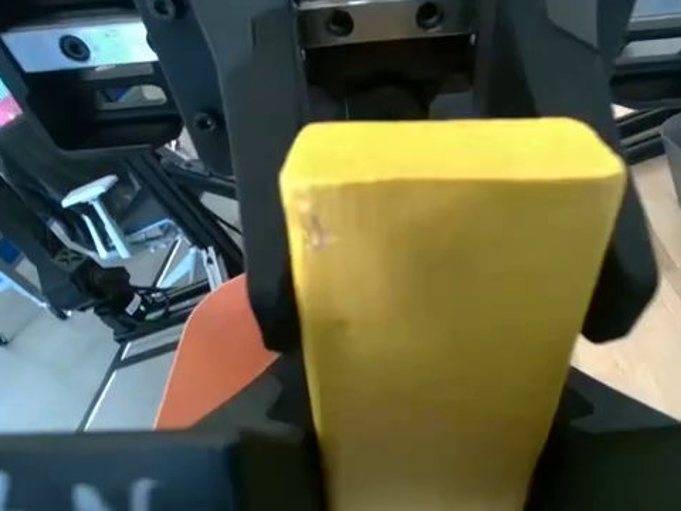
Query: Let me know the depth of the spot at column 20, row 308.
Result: About 331.1 cm.
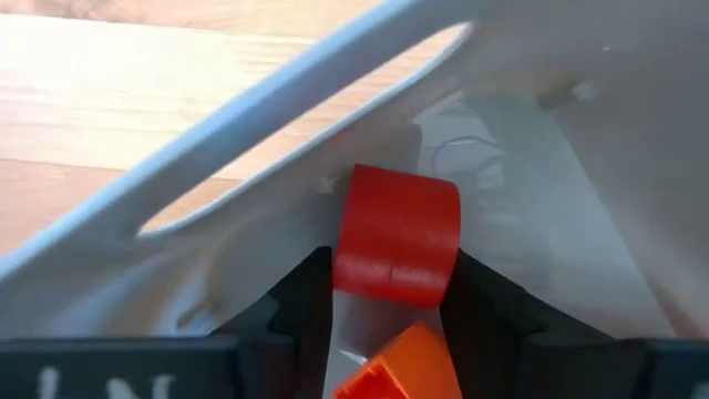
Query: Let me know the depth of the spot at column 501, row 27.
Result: About 10.2 cm.
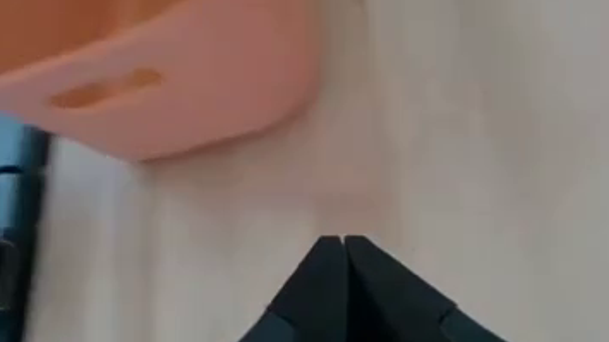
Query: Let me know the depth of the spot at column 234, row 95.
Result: About 26.1 cm.
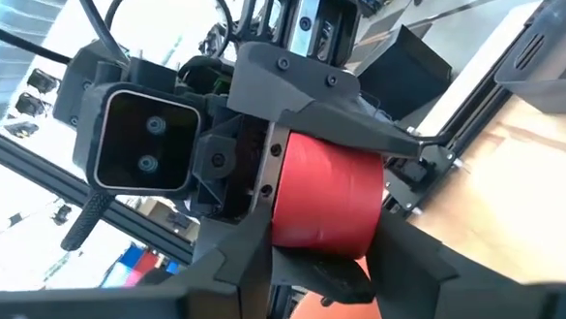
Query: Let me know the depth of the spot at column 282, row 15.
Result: About 15.3 cm.
